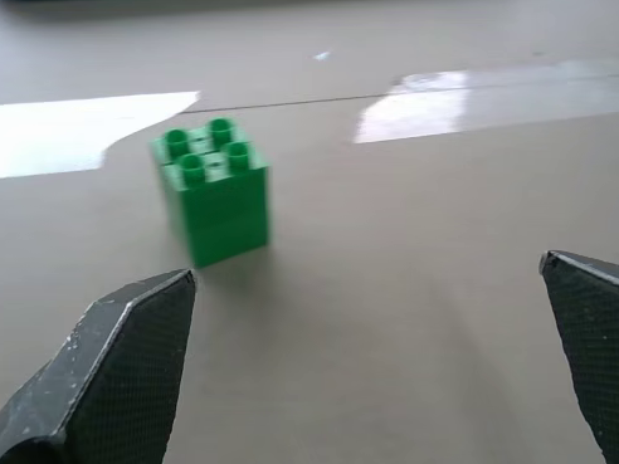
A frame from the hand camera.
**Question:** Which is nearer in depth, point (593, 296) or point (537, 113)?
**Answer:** point (593, 296)

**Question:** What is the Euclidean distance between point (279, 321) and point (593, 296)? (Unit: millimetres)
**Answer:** around 92 mm

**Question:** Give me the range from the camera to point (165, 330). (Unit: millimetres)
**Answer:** around 82 mm

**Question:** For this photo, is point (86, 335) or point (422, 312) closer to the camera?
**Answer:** point (86, 335)

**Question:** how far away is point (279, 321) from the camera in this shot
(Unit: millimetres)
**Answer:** around 152 mm

